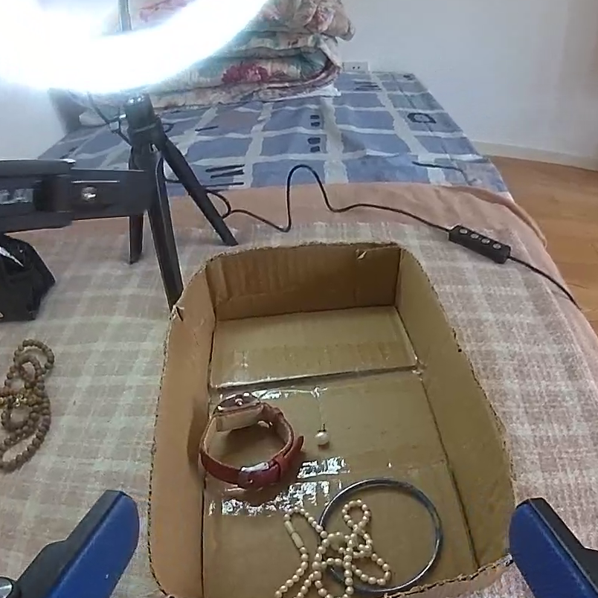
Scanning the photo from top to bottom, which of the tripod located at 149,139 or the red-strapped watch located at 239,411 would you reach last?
The red-strapped watch

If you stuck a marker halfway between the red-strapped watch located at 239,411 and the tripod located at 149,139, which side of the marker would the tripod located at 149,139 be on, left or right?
Left

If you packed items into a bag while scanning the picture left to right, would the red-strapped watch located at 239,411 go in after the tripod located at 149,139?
Yes

